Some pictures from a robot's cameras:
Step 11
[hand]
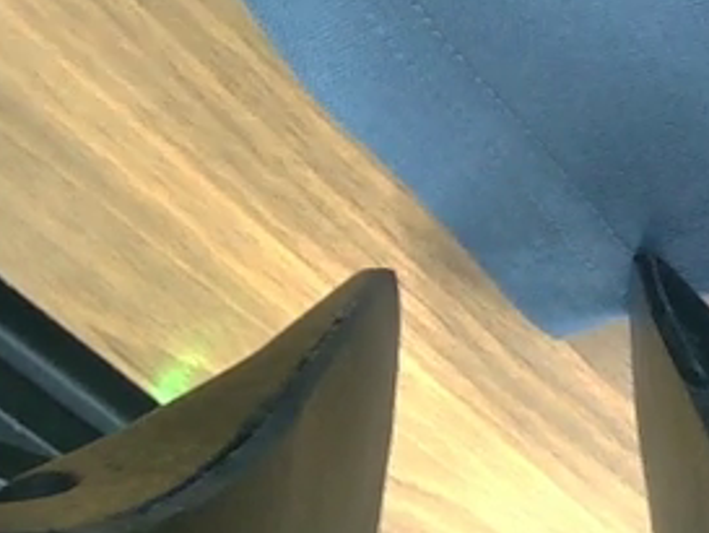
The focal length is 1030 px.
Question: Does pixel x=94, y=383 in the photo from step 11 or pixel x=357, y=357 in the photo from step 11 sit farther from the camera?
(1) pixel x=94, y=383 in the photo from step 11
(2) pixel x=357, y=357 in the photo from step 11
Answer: 1

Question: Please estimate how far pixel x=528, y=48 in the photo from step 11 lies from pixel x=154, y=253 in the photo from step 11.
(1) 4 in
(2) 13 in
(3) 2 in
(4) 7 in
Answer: 1

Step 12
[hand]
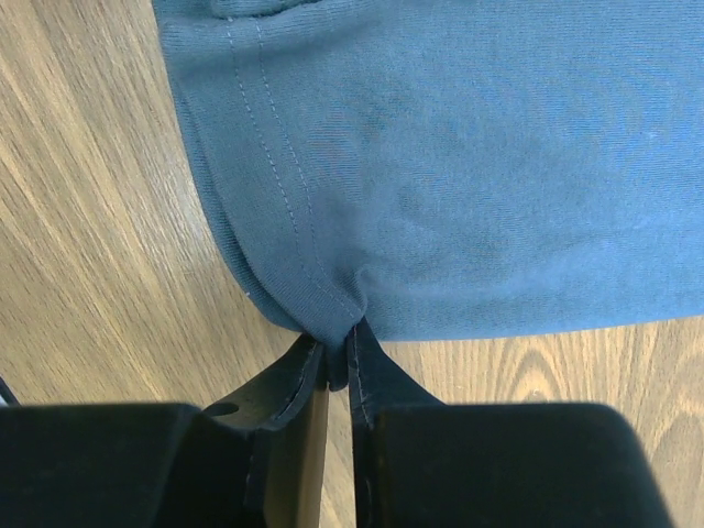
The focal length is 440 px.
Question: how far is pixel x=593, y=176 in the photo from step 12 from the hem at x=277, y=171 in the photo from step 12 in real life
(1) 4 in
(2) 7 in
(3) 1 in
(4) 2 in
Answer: 1

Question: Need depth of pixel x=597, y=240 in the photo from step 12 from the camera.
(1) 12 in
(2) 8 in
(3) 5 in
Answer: 3

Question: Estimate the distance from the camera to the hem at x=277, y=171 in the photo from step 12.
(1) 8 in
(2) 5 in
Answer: 2

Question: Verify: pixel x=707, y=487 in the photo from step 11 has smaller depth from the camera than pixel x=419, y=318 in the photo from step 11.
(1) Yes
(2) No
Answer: 1

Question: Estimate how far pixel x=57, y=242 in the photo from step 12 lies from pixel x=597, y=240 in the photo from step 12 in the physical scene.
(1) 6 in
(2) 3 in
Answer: 1

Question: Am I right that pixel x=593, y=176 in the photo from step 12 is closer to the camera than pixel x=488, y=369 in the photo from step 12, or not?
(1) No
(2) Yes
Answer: 2

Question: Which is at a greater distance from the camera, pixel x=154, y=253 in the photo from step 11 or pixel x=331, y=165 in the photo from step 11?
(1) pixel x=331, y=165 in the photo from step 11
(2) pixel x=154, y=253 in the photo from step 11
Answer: 2

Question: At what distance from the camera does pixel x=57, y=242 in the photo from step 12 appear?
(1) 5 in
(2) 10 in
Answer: 1

